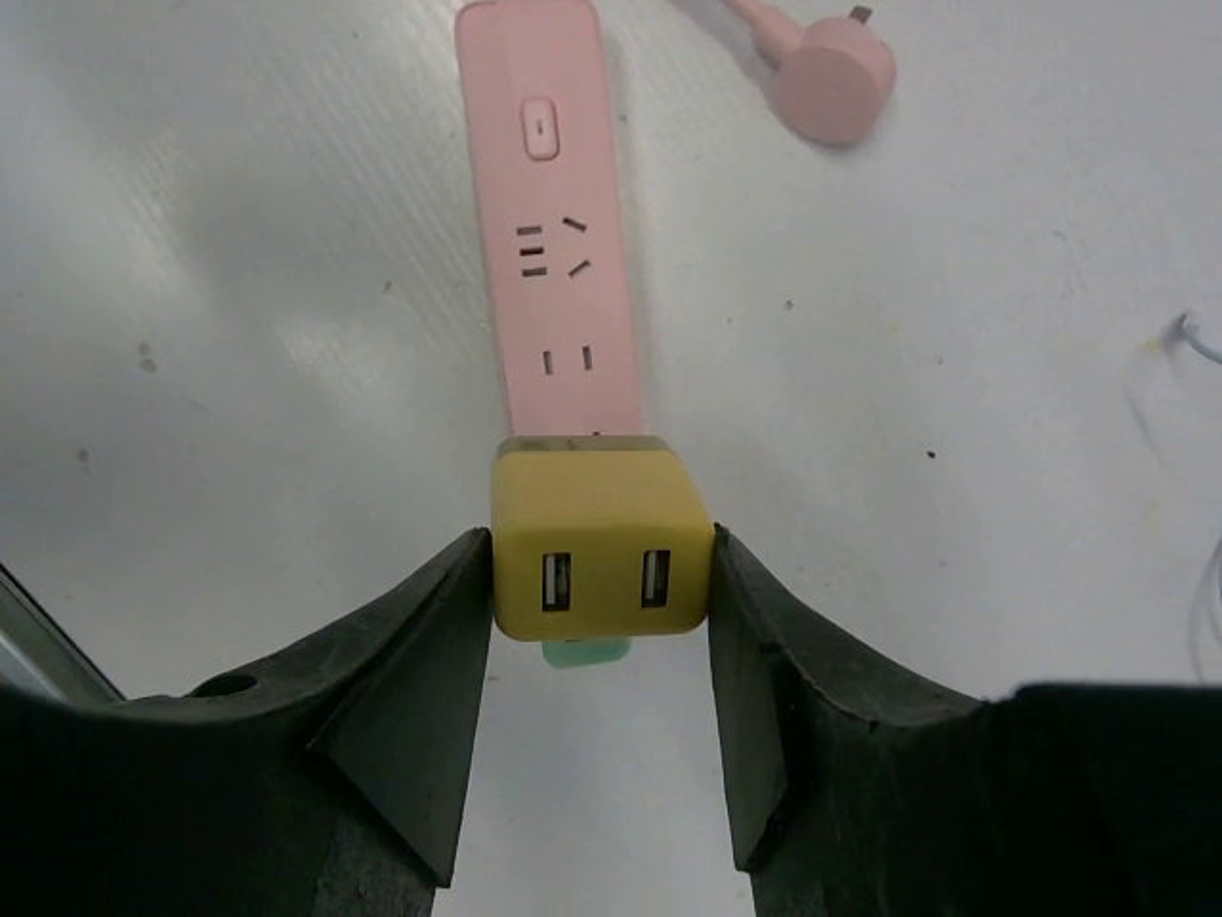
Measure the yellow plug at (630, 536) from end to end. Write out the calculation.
True size: about 3.9 cm
Endpoints: (493, 540), (712, 535)
Size in pixels = sqrt((712 - 493)^2 + (540 - 535)^2) = 219 px
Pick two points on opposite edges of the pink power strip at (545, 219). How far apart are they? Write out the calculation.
True size: about 4.3 cm
Endpoints: (482, 227), (620, 210)
Size in pixels = sqrt((620 - 482)^2 + (227 - 210)^2) = 139 px
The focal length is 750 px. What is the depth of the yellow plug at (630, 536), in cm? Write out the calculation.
Depth = focal length * true size / size in pixels = 750 * 3.9 / 219 = 13.4 cm
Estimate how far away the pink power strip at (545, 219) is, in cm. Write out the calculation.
Depth = focal length * true size / size in pixels = 750 * 4.3 / 139 = 23.2 cm
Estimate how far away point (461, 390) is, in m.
0.265
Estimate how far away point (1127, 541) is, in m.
0.312
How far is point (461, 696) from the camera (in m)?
0.117
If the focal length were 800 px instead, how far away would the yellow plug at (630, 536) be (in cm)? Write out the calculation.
Depth = focal length * true size / size in pixels = 800 * 3.9 / 219 = 14.2 cm
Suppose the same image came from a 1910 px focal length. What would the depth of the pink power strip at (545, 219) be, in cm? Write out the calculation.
Depth = focal length * true size / size in pixels = 1910 * 4.3 / 139 = 59.1 cm
